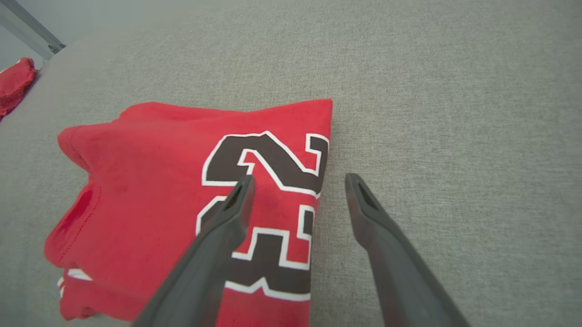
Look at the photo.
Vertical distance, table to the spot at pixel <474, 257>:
0.0 cm
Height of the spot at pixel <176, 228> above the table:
3.5 cm
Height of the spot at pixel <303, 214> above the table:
4.3 cm
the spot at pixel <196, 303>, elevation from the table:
9.4 cm
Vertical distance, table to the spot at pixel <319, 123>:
3.1 cm
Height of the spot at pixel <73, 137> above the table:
5.4 cm
